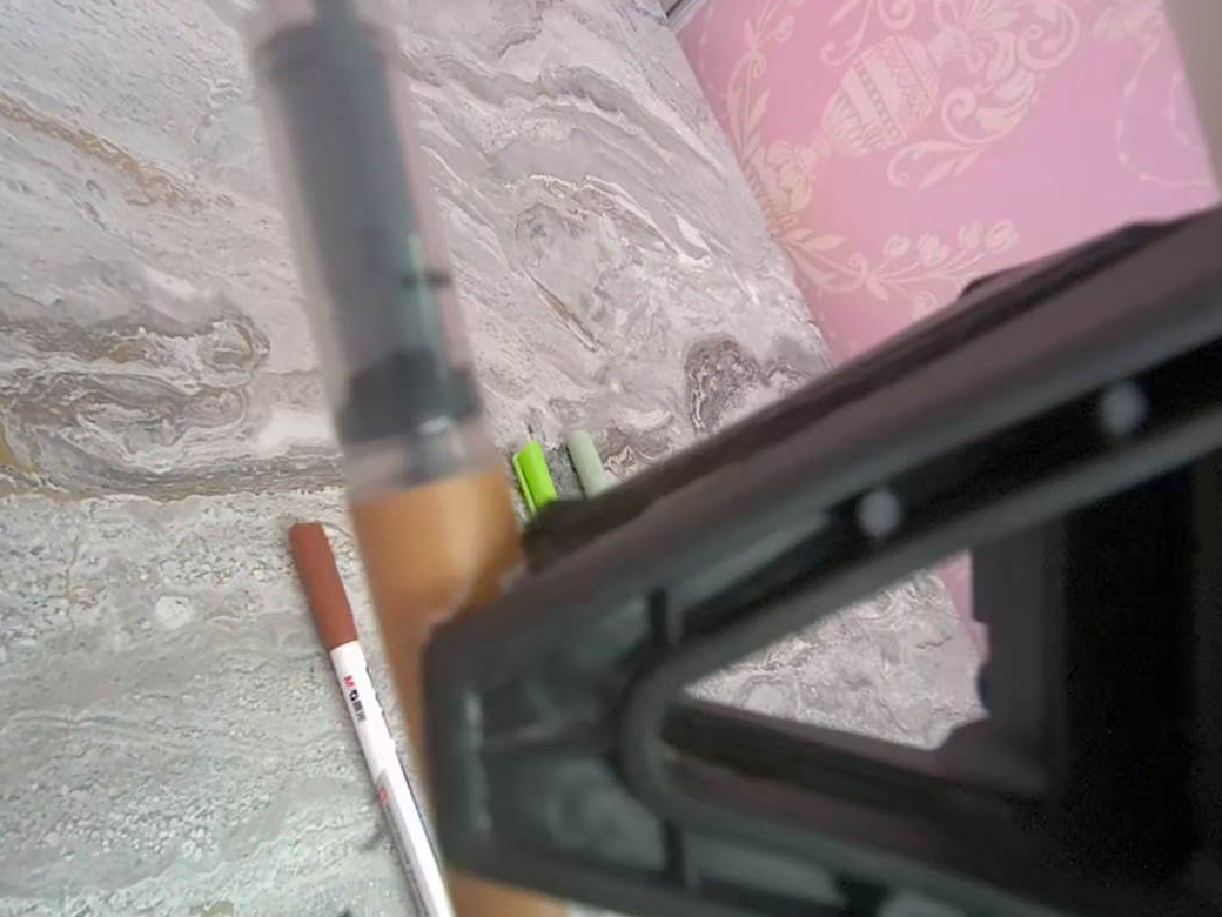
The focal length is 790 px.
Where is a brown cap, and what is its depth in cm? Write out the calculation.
Pixel: (310, 542)
Opposite edges: (302, 523), (342, 645)
Size in the image = √((342 − 302)² + (645 − 523)²) = 128 px
Actual size ≈ 4.2 cm
Distance = focal length × actual size ÷ size in the image = 790 × 4.2 ÷ 128 = 25.9 cm
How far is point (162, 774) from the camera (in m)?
0.227
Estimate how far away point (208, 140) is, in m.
0.323
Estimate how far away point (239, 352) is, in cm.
29.5
